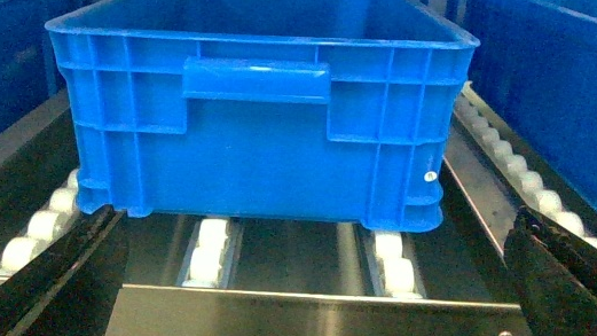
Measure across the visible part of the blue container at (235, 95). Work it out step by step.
True size ≈ 28.5 cm
Endpoints: (68, 86), (450, 107)
Size in pixels = √((450 - 68)² + (107 - 86)²) = 383 px
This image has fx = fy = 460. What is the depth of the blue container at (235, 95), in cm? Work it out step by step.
Distance from the camera = focal length × true size / size in pixels = 460 × 28.5 / 383 = 34.2 cm
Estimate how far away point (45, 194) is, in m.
0.474
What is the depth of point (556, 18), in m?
0.486
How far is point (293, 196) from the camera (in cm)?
37.6
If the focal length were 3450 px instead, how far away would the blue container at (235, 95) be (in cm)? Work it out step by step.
Distance from the camera = focal length × true size / size in pixels = 3450 × 28.5 / 383 = 256.7 cm
